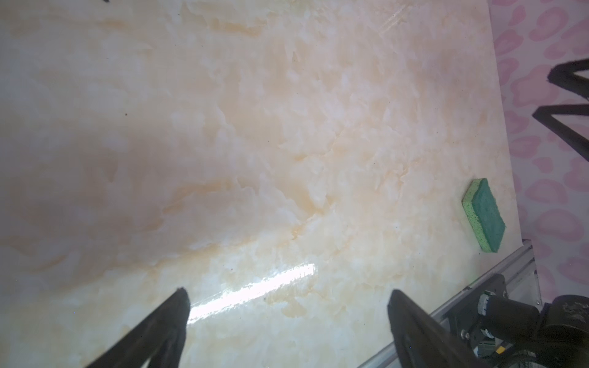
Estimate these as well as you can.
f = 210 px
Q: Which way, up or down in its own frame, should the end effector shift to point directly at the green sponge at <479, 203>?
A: down
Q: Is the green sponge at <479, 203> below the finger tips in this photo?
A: no
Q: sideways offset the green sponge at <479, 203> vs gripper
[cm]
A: right: 35.0 cm
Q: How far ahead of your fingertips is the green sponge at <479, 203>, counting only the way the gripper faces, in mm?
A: approximately 257 mm
